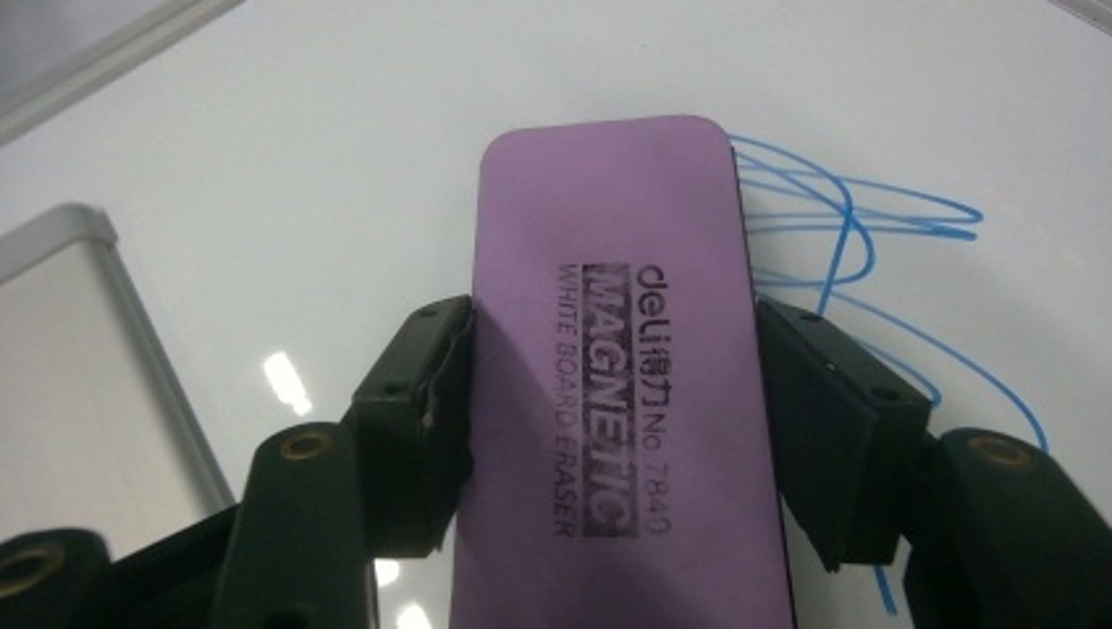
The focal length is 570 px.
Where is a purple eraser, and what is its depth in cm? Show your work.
Position in the image: (620, 533)
Opposite edges: (476, 372), (759, 372)
Size in pixels = 759 - 476 = 283 px
Real size ≈ 4.3 cm
Depth = focal length * real size / size in pixels = 570 * 4.3 / 283 = 8.7 cm
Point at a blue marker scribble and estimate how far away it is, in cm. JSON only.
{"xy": [811, 205], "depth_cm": 13.5}
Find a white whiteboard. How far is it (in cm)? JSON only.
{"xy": [276, 153], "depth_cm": 16.4}
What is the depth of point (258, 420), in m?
0.134
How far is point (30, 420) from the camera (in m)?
0.143
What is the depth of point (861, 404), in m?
0.066
